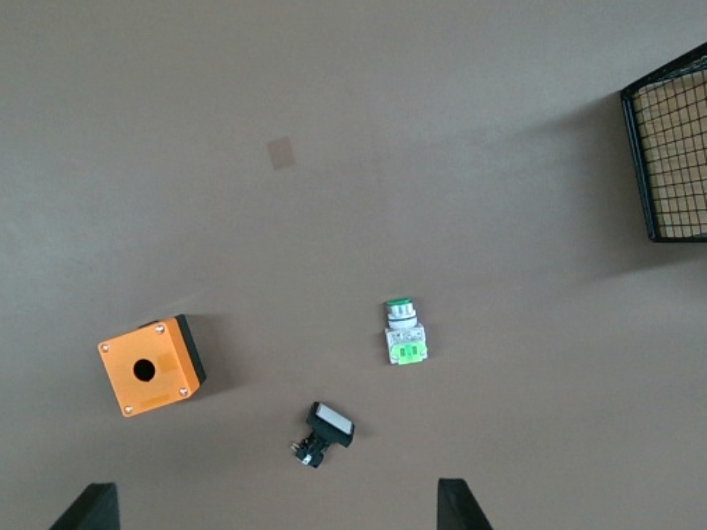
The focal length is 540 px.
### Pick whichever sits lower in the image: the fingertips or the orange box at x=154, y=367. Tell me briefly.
In the image, the fingertips appear lower than the orange box at x=154, y=367.

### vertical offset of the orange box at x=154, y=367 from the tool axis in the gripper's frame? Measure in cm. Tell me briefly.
Go 4.5 cm down.

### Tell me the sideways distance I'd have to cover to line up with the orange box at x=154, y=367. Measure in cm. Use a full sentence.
The left/right displacement of the orange box at x=154, y=367 relative to the tool tip is 14.7 cm to the left.

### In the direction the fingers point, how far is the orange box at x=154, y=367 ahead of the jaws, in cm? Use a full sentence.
To be level with the orange box at x=154, y=367, the gripper must still advance 35.6 cm.

